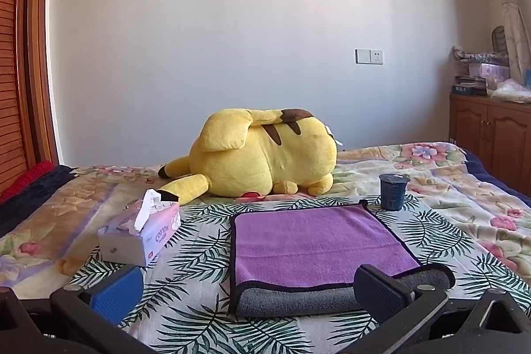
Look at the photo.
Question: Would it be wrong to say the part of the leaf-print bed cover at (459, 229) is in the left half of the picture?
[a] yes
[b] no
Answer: [a]

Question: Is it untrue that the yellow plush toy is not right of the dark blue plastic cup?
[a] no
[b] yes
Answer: [a]

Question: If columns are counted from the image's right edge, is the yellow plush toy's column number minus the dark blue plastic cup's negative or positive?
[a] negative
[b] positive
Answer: [b]

